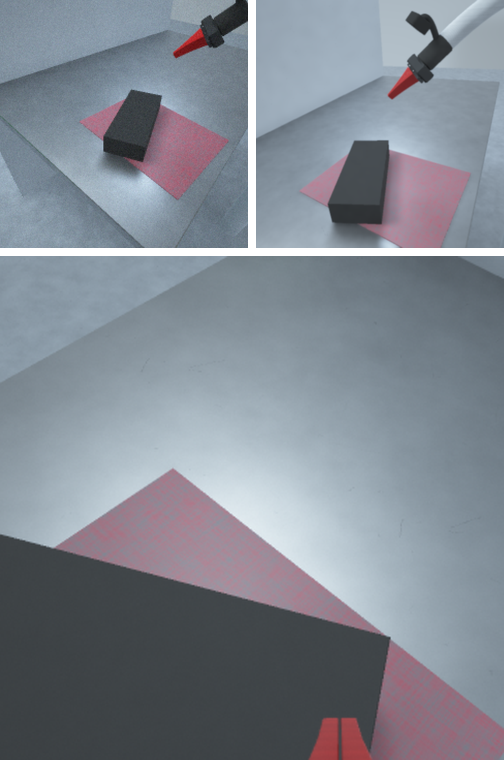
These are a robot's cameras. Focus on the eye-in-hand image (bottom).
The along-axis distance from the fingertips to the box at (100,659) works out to 14cm.
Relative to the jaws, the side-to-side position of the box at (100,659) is 10cm left.
